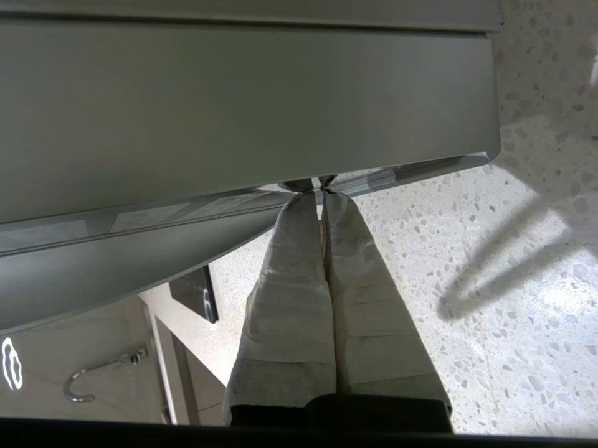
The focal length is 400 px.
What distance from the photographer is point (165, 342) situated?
125.0 centimetres

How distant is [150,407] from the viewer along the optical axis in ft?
5.782

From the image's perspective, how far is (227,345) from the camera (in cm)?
46.1

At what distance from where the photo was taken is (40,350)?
1608 mm

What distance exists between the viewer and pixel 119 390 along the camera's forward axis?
5.631ft

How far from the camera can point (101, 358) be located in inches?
66.88
